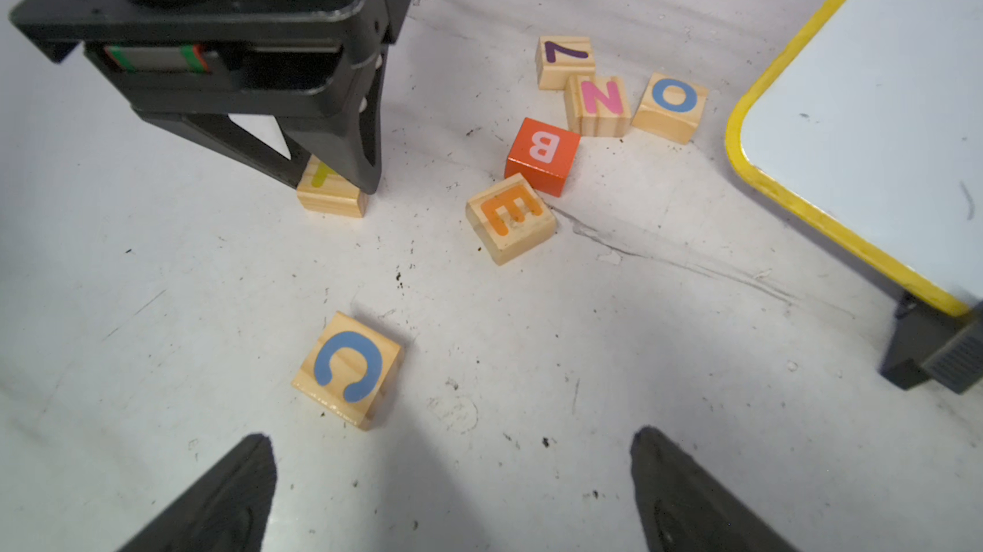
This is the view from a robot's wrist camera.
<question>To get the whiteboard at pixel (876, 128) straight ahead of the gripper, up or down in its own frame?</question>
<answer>Up.</answer>
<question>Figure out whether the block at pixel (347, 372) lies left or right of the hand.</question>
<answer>Left.</answer>
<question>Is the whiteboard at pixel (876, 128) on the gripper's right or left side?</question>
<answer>Right.</answer>
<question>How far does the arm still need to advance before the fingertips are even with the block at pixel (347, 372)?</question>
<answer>Approx. 4.3 cm.</answer>
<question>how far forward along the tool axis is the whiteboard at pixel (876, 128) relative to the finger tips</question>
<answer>Approx. 9.4 cm.</answer>
